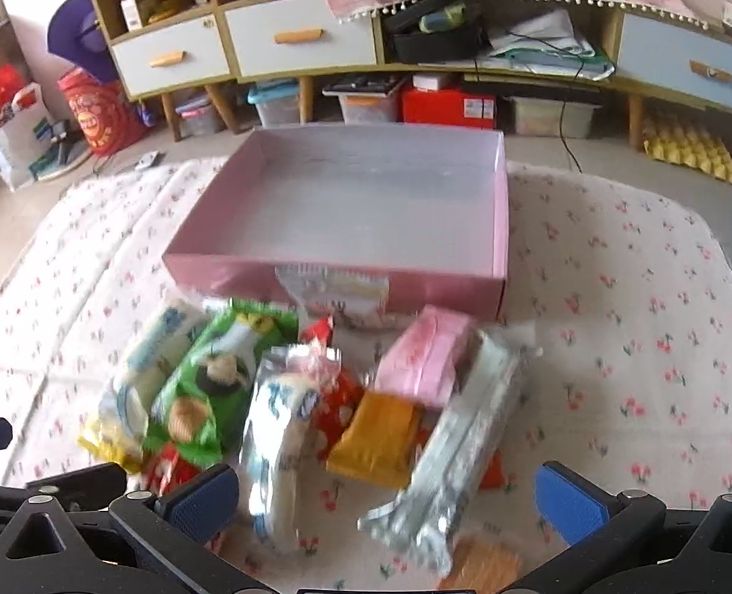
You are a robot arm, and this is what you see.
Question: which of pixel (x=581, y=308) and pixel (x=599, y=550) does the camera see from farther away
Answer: pixel (x=581, y=308)

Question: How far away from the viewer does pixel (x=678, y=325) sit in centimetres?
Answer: approx. 28.4 cm

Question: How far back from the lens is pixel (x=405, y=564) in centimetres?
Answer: approx. 20.7 cm

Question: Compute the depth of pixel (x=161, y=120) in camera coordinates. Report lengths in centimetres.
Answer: approx. 131.9 cm

